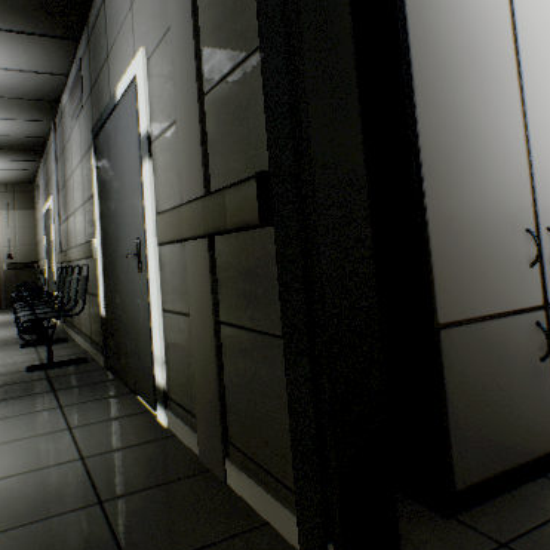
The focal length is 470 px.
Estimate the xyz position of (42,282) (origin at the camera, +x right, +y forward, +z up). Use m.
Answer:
(-5.10, 10.09, -0.12)

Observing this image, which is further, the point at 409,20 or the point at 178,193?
the point at 178,193

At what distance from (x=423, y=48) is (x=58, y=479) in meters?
2.31

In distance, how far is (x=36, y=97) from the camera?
6.05 m

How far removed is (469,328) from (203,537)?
1.14 metres

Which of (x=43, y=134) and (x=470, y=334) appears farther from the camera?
(x=43, y=134)

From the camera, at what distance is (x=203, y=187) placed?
1979mm

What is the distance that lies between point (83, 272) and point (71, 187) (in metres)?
1.26

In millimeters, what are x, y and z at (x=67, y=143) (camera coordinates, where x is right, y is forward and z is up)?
(-2762, 5956, 1763)

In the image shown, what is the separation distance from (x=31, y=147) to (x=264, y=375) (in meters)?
8.75

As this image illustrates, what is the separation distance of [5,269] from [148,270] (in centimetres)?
1120

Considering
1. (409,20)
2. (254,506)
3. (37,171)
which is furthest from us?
(37,171)

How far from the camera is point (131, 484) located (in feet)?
6.79

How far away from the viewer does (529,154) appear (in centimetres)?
191

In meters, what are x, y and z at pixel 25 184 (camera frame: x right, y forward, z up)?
(-6.78, 12.24, 2.48)

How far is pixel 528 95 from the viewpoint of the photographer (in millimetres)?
1918

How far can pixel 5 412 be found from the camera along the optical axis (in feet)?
10.4

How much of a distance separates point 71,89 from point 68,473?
457cm

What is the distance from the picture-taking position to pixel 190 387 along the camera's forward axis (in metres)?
2.41

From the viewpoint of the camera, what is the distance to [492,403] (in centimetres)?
177

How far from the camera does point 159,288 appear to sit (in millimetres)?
2698

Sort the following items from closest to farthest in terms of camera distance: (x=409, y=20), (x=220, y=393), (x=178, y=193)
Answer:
(x=409, y=20) < (x=220, y=393) < (x=178, y=193)

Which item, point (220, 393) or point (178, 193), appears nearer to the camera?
point (220, 393)
